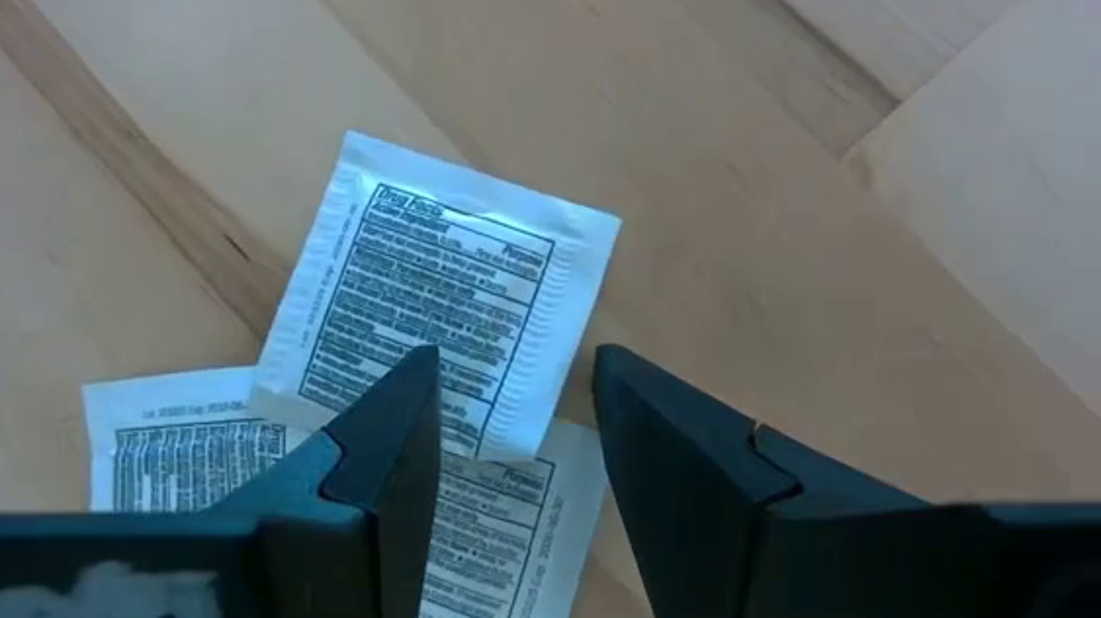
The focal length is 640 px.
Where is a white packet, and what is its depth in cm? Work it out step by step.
Location: (456, 259)
Edge pixels: (295, 269), (572, 359)
Span in pixels = √((572 − 295)² + (359 − 269)²) = 291 px
Actual span ≈ 5.3 cm
Distance from the camera = focal length × actual span / span in pixels = 640 × 5.3 / 291 = 11.7 cm
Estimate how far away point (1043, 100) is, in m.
0.096
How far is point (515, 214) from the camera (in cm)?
11.1
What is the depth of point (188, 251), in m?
0.126
